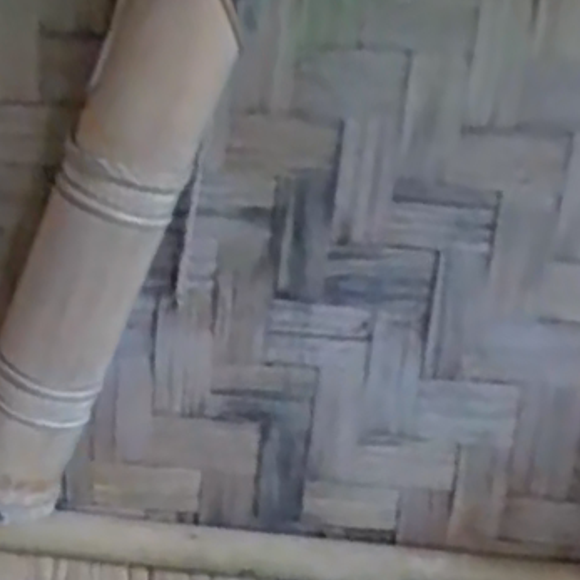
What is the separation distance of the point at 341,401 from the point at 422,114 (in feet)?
0.698

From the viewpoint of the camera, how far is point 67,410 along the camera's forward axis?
649mm

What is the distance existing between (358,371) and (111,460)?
7.95 inches

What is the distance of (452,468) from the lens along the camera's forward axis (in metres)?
0.716

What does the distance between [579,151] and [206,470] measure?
0.349 m

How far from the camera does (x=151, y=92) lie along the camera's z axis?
0.570 meters

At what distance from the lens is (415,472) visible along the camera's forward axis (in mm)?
718

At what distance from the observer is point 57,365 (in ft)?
2.040

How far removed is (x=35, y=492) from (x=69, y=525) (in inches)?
2.73

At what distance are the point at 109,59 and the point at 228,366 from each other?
24.6 centimetres

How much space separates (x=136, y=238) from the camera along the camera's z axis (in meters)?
0.602

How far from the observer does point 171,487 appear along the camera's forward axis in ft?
2.401

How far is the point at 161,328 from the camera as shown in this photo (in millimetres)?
696

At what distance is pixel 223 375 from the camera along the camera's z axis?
70.6 cm

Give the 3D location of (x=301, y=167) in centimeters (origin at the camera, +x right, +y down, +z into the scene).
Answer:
(0.8, -8.2, 65.8)

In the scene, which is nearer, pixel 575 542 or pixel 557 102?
pixel 557 102

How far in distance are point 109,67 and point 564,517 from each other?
1.490ft

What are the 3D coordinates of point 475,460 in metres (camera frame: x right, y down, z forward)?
(0.136, 0.125, 0.714)

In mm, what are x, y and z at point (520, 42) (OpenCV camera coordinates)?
(146, -156, 629)

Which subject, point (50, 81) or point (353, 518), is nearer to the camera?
point (50, 81)

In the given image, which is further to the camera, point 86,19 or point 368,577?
point 368,577
